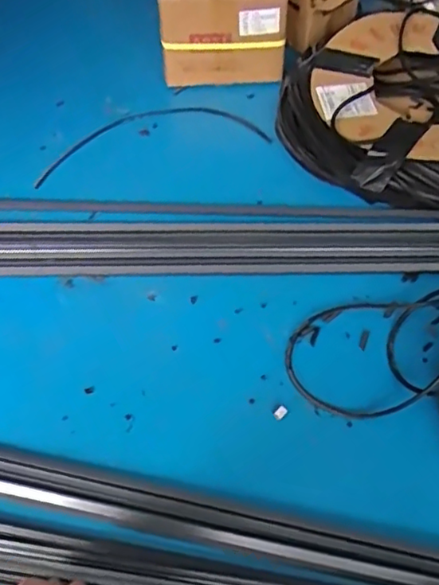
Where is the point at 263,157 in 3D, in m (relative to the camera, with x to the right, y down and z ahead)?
(0.084, -0.258, 1.147)

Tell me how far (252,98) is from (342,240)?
421mm

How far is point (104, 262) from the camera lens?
39.55 inches

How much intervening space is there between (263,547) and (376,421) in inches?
9.27

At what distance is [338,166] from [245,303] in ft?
1.049

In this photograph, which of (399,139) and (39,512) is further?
(399,139)

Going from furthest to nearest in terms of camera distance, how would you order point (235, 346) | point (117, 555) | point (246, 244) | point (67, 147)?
point (67, 147) > point (246, 244) > point (235, 346) > point (117, 555)

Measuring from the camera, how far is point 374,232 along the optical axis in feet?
3.366

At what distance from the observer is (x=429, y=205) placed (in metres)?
1.049

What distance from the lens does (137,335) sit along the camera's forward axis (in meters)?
0.922

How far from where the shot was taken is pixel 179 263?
99.5 cm

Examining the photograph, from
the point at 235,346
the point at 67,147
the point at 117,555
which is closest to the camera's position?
the point at 117,555

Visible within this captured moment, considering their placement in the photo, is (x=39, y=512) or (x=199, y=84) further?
(x=199, y=84)

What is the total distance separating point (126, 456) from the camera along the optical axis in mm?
810

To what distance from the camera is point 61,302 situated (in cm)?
96.5

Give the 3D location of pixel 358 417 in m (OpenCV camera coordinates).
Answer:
(0.194, 0.174, 0.825)

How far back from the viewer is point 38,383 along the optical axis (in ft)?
2.881

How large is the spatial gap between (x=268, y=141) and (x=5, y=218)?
512 mm

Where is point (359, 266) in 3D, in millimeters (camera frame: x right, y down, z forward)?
(233, -44, 991)

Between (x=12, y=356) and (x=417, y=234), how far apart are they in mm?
694

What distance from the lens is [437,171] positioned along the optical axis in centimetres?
103.3

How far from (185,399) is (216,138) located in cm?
57.6

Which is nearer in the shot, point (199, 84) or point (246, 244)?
point (246, 244)
